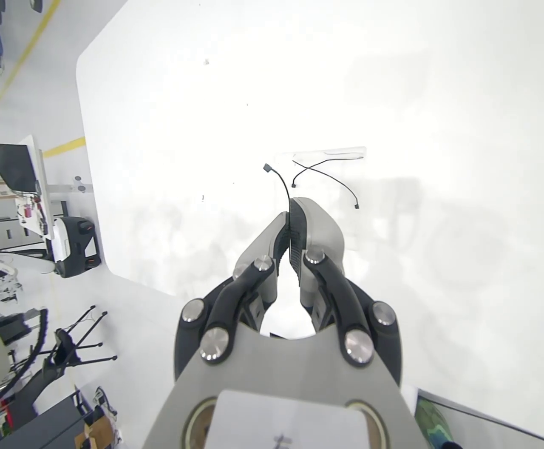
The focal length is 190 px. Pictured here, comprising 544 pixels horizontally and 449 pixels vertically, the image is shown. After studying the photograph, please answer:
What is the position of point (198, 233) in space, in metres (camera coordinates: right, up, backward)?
(-0.165, -0.042, -0.346)

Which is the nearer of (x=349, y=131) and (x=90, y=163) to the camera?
(x=349, y=131)

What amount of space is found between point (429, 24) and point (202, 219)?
0.367 metres

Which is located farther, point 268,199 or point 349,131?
point 268,199

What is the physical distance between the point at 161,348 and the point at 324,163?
8.305 feet

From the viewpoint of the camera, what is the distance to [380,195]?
19.4cm

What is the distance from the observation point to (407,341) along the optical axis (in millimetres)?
198

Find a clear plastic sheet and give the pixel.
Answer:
(352, 178)

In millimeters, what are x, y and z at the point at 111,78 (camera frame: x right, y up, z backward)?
(-395, 293, -423)

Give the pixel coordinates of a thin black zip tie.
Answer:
(267,168)

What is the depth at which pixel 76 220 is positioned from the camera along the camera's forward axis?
215.4 cm

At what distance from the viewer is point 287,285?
0.265 metres

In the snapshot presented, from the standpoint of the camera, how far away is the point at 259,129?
25.5 cm

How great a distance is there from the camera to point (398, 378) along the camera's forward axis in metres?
0.056

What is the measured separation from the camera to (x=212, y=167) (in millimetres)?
307

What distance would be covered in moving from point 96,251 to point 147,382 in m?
1.610

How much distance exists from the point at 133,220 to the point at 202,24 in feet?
1.396

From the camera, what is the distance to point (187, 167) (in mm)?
338

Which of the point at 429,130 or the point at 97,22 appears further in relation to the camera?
the point at 97,22
